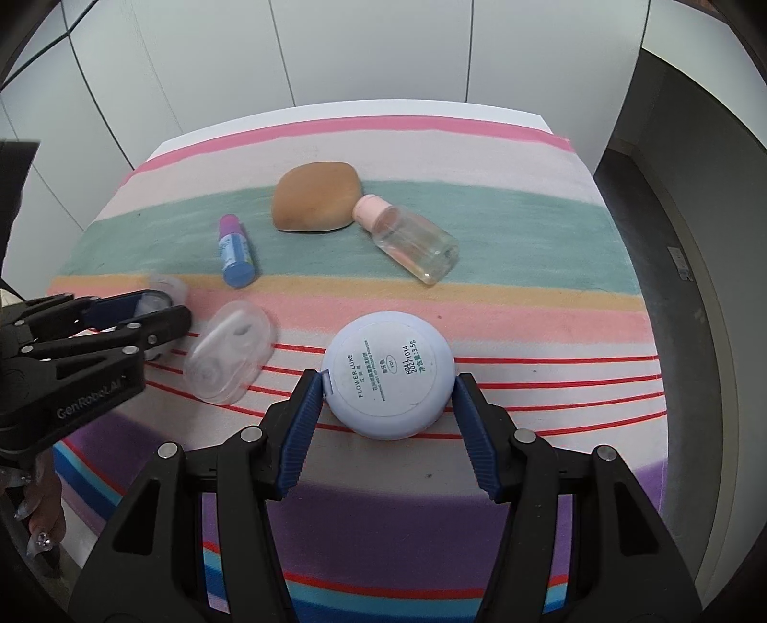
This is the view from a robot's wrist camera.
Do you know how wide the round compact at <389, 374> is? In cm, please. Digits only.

5.1

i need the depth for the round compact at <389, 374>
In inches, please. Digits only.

4.7

